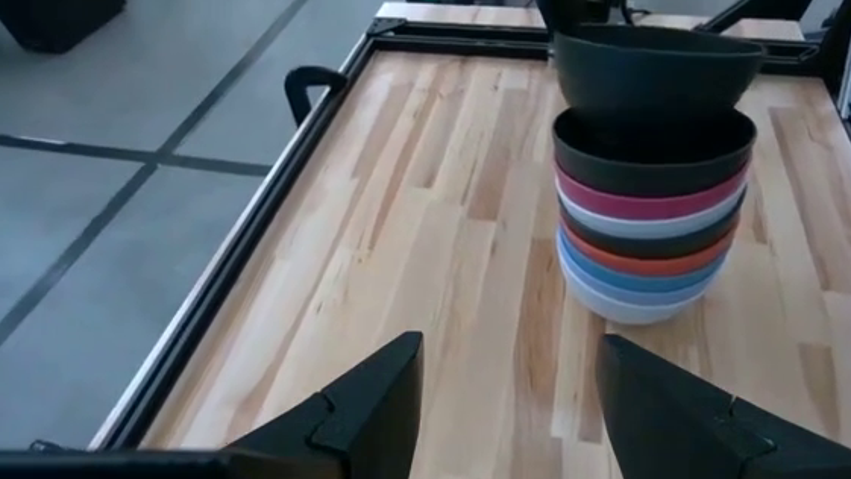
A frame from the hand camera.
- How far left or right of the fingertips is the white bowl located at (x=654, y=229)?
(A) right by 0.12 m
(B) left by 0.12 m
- A
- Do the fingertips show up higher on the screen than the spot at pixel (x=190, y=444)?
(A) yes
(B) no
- A
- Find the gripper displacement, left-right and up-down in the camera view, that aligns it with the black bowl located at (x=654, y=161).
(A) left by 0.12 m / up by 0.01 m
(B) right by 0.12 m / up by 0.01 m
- B
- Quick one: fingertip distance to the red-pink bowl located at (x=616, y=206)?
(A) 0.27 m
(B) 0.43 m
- A
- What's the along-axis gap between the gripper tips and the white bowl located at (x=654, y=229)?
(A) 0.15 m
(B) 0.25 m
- B
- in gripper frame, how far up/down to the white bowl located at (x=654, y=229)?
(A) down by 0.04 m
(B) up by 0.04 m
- A
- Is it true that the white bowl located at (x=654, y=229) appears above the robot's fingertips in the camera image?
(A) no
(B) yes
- B
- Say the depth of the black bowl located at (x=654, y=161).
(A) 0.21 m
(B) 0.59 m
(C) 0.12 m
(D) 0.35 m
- D
